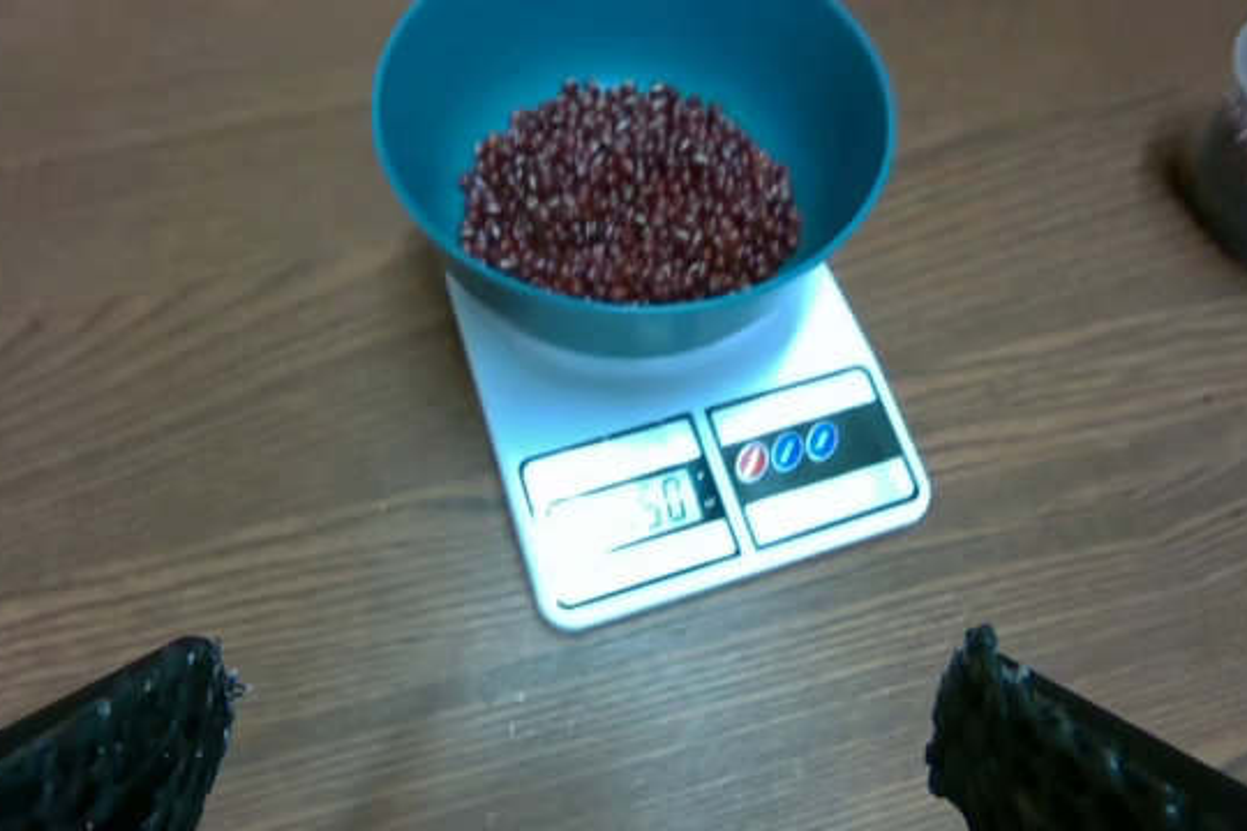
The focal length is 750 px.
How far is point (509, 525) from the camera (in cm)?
28.6
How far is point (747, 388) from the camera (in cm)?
28.8
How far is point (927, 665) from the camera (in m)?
0.27
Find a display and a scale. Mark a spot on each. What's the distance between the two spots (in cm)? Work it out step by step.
Display: at (631, 511), depth ≈ 27.1 cm
Scale: at (710, 462), depth ≈ 27.9 cm
Gap across the image ≈ 3.4 cm
Depth gap = 27.9 - 27.1 = 0.8 cm
Total distance = √(gap across the image² + depth gap²) = √(3.4² + 0.8²) = 3.5 cm
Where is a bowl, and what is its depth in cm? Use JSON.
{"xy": [774, 58], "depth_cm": 28.7}
